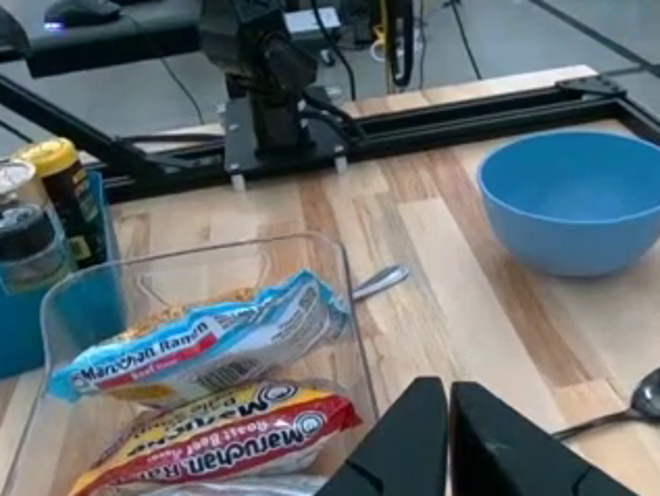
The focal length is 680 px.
Report the depth value at the point at (648, 5).
3.989 meters.
Report the depth value at the point at (65, 342).
0.481 meters.
Report the depth value at the point at (153, 3).
1.152 meters.
